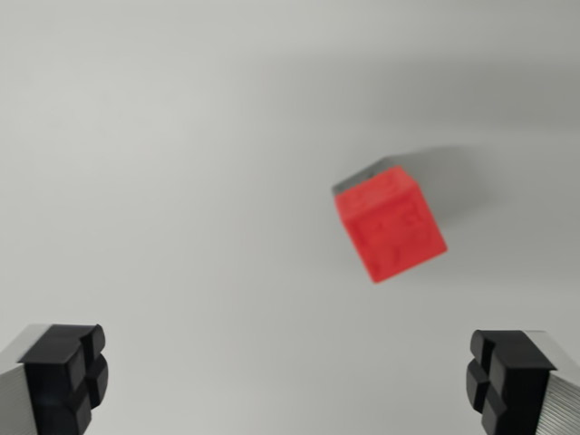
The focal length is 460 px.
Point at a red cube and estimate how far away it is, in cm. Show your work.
Pixel: (387, 219)
Edge pixels: (350, 236), (425, 200)
Size in the image = √((425 - 350)² + (236 - 200)²) = 83 px
Actual size ≈ 5.4 cm
Distance from the camera = focal length × actual size / size in the image = 460 × 5.4 / 83 = 29.9 cm
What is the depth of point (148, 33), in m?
0.365
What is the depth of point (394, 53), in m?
0.369
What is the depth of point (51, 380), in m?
0.089
